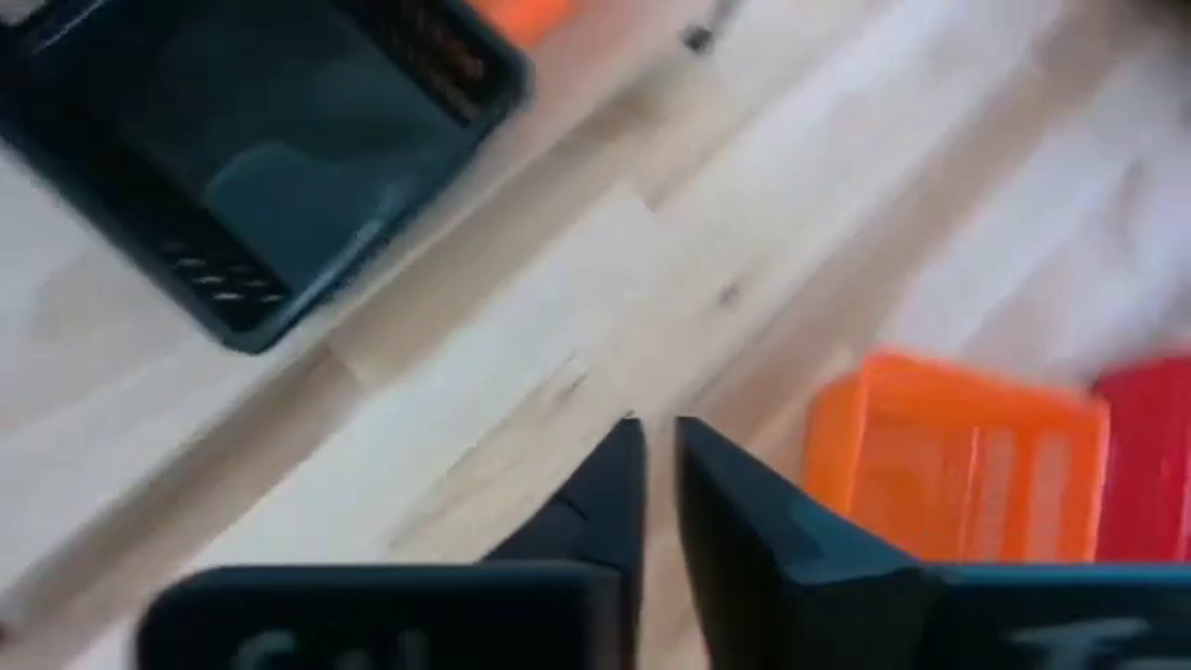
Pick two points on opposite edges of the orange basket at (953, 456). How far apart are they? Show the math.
Actual size ≈ 13.4 cm
Edges: (808, 437), (1101, 493)
Size in the image = √((1101 - 808)² + (493 - 437)²) = 298 px
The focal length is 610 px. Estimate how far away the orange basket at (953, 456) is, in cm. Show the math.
Depth = focal length × actual size / size in the image = 610 × 13.4 / 298 = 27.4 cm
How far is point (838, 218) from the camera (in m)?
0.296
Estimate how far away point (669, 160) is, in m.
0.287
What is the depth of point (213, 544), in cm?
24.5
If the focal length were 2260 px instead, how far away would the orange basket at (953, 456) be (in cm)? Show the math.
Depth = focal length × actual size / size in the image = 2260 × 13.4 / 298 = 101.6 cm
